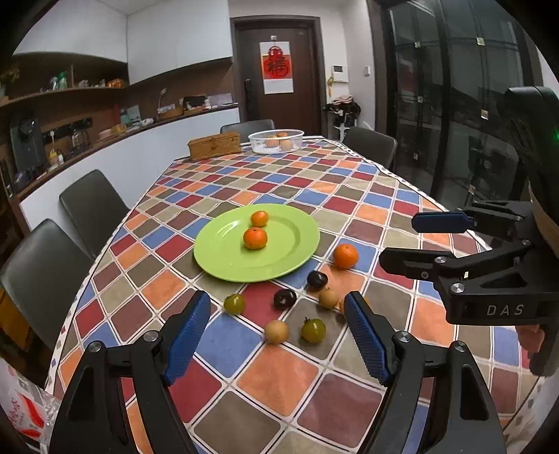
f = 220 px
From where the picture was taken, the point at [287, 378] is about 193 millimeters away.
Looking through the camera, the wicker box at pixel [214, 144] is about 928 millimeters away.
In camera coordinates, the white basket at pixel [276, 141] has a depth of 834 millimeters.
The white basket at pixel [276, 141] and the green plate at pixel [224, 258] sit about 656 millimeters from each other.
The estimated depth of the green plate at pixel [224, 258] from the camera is 348 millimeters.
